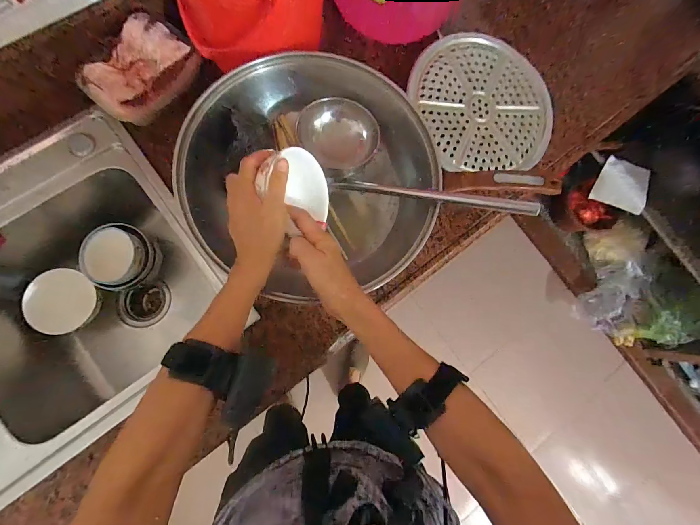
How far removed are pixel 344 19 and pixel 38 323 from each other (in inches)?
29.64

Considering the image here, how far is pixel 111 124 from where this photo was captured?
0.486 metres

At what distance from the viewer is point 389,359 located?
320 mm

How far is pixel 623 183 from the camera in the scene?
0.928 meters

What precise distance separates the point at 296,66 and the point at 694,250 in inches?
44.47

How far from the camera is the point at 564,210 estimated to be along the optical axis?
1.176 m

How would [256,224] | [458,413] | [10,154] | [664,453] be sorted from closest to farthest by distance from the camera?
[458,413]
[256,224]
[10,154]
[664,453]

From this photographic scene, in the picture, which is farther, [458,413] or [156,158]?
[156,158]

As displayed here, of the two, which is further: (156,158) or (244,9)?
(156,158)

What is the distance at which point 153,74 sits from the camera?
45.5 cm

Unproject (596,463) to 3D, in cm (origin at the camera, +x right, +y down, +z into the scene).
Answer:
(90.7, 74.2, 116.3)

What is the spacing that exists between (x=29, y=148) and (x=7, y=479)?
1.522 ft

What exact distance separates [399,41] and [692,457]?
5.342ft

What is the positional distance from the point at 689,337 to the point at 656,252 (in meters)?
0.275

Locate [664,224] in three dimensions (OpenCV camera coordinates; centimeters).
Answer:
(93.8, -11.4, 94.1)

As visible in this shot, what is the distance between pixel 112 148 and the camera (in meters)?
0.491

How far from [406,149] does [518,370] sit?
1284 mm

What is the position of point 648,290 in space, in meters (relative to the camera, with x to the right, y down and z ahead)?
(0.968, 0.092, 1.025)

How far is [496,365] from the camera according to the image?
145.1cm

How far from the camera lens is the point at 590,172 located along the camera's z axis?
1027mm

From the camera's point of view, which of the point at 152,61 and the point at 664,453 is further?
the point at 664,453

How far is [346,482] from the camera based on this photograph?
1.109 ft

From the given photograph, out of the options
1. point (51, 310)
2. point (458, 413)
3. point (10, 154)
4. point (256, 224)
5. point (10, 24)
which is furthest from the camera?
point (51, 310)
